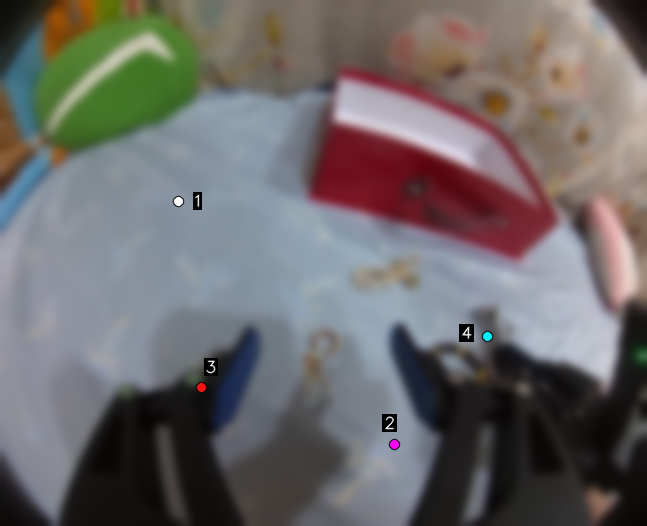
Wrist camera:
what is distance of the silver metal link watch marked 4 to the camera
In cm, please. 18.5 centimetres
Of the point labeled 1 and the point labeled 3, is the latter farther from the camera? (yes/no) no
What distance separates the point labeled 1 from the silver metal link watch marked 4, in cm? 31.9 centimetres
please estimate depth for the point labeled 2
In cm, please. 12.2 centimetres
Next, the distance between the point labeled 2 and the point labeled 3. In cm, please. 12.5 centimetres
